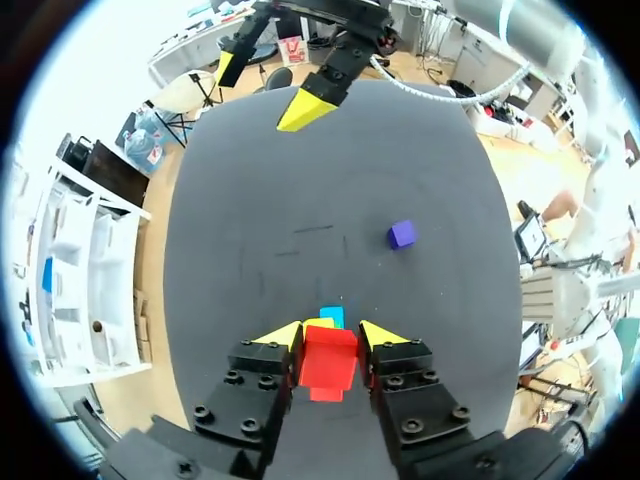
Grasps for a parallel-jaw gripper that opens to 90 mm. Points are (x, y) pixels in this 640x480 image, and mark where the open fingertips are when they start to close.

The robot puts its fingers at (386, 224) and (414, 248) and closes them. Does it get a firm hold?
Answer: Yes

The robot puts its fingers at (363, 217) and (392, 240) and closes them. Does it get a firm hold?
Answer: No

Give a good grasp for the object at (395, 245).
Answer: [[382, 249], [415, 226]]

